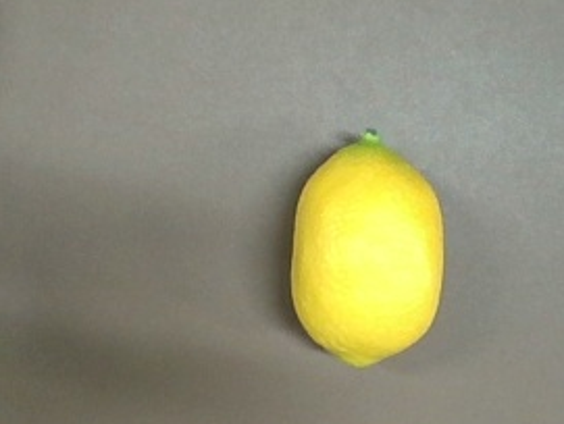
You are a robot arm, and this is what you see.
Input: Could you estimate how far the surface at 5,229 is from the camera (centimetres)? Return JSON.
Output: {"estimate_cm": 34.7}
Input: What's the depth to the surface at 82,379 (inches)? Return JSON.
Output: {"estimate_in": 13.9}
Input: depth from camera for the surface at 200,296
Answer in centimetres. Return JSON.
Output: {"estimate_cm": 35.1}
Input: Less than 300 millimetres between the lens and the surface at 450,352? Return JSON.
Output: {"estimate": false}
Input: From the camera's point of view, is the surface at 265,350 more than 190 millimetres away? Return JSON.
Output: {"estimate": true}
